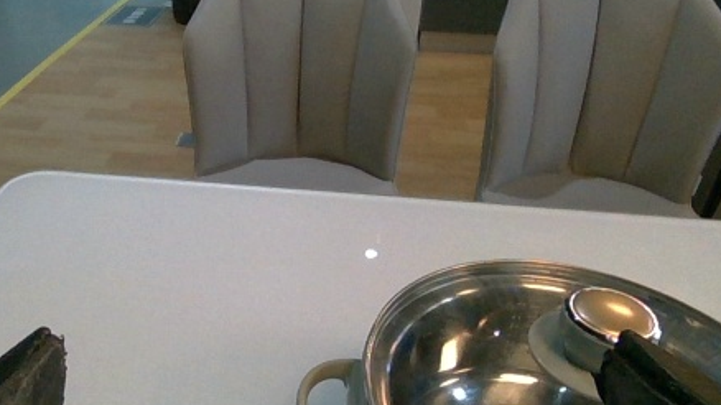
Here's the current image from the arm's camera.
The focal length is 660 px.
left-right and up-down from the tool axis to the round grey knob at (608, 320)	right 16.1cm and down 14.0cm
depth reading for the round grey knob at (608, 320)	32.5cm
